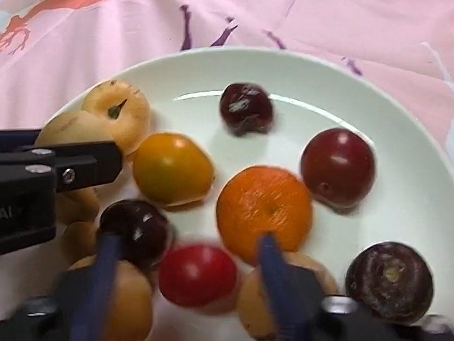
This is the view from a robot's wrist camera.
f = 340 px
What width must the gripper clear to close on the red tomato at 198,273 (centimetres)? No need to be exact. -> 3 centimetres
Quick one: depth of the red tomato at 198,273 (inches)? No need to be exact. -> 5 inches
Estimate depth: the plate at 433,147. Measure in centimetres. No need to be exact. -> 15 centimetres
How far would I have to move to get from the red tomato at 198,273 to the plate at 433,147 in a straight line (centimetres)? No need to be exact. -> 14 centimetres
